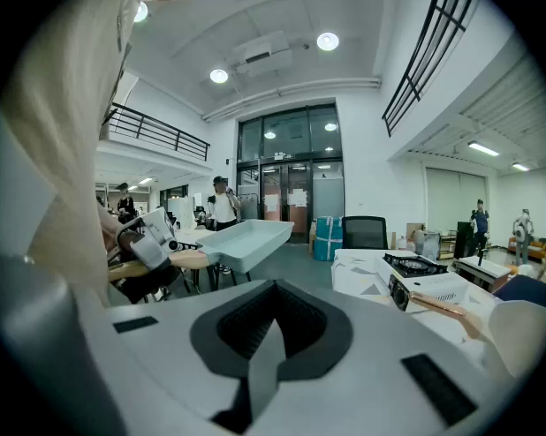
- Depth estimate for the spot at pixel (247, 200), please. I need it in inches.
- 164.6 in
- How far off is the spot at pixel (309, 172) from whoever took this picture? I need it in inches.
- 143.6 in
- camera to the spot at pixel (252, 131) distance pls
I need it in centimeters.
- 430.4 cm
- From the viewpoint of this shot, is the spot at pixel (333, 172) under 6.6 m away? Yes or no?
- Yes
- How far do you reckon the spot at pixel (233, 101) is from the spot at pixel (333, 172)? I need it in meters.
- 4.323 m
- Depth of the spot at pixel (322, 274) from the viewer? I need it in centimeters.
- 209.3 cm
